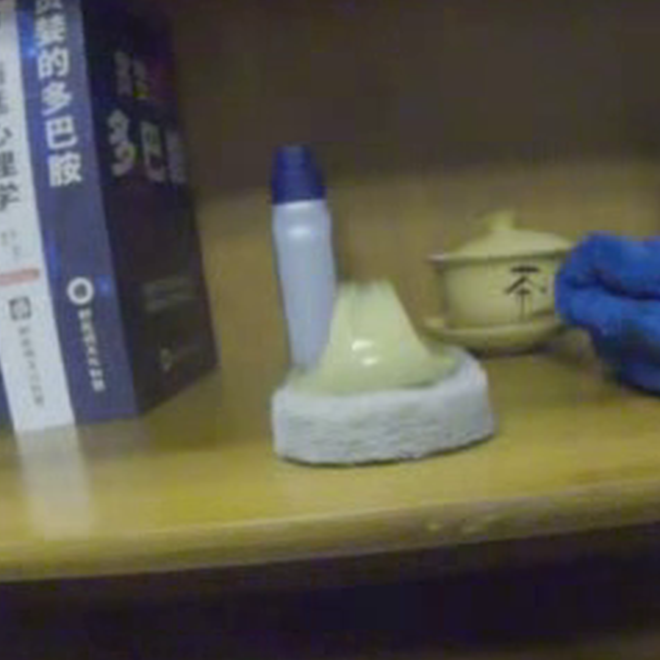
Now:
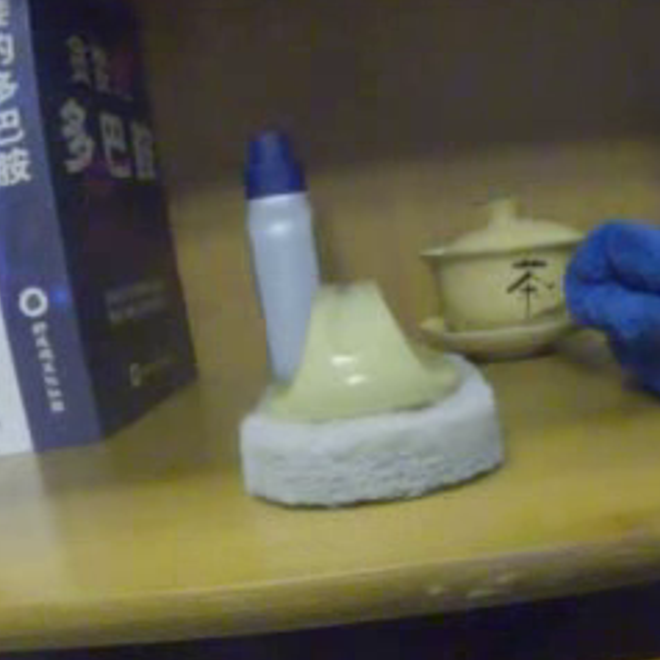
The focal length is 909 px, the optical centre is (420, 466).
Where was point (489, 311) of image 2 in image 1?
[487, 311]
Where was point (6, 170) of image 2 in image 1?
[60, 171]
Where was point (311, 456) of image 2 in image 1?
[333, 422]
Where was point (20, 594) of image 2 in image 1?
[87, 529]
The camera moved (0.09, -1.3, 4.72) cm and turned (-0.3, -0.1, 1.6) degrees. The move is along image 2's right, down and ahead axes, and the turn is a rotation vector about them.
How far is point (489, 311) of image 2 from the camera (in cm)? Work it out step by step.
In image 1: (487, 311)
Lens distortion: too large to triangulate
Depth by eye ≈ 41.1 cm
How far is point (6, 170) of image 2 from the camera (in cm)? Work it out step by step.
In image 1: (60, 171)
Lens distortion: too large to triangulate
Depth by eye ≈ 34.0 cm
